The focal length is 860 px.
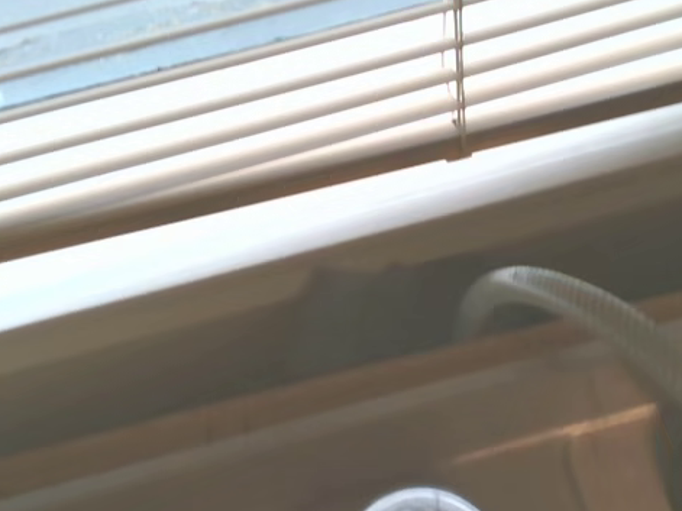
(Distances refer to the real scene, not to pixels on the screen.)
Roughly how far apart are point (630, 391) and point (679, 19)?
0.569 ft

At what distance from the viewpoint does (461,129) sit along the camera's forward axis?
377mm

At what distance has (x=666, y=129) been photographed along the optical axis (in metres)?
0.400

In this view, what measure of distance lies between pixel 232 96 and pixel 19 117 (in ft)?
0.276

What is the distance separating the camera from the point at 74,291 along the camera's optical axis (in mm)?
399

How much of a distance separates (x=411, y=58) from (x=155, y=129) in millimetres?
109

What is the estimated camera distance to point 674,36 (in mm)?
362

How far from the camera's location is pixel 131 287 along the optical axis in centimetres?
39.6

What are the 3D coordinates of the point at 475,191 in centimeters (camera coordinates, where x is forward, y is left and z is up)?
(39.9, -6.2, 3.0)

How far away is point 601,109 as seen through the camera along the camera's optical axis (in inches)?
15.25

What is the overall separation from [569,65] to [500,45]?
0.034m

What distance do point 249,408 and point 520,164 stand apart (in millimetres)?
176

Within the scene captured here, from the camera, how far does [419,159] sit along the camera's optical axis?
1.264ft

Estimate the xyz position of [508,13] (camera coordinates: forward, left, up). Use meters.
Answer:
(0.342, -0.067, 0.096)

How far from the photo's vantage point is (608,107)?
1.271ft

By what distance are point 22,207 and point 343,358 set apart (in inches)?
7.02

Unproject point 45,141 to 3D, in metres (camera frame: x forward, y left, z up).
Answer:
(0.351, 0.116, 0.045)

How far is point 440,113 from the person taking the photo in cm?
37.1
